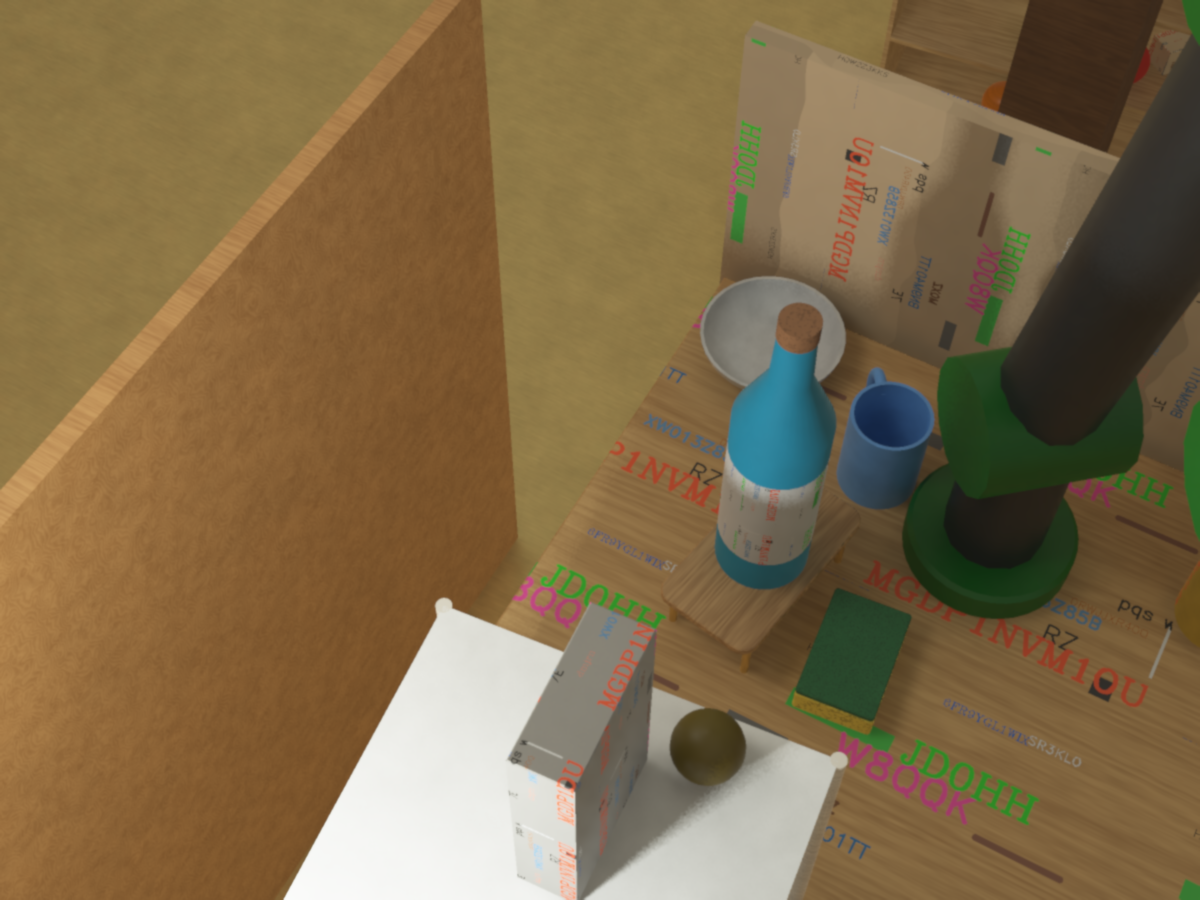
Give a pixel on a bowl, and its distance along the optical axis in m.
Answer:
(753,324), 1.561 m

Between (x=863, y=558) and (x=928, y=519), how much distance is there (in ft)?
0.21

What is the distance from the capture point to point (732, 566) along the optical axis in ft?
4.37

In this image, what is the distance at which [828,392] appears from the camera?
1524mm

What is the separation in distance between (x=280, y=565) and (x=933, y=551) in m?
0.62

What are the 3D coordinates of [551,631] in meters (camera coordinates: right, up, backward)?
(-0.040, -0.150, -1.389)

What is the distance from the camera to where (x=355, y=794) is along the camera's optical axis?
1002 mm

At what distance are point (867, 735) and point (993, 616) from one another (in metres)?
0.15

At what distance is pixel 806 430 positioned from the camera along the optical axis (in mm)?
1176

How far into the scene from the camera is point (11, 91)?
2730 mm

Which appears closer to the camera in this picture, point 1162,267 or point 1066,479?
point 1162,267

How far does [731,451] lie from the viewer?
1.22m

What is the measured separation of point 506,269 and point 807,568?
1.27 m

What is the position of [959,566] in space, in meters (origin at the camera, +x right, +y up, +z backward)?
(0.296, -0.096, -1.385)

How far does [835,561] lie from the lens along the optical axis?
142.5cm

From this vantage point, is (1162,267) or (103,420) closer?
(1162,267)

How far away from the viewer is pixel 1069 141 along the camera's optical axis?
130.5 centimetres

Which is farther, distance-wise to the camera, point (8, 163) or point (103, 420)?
point (8, 163)

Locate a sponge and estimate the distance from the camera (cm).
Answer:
[851, 661], 134.1 cm
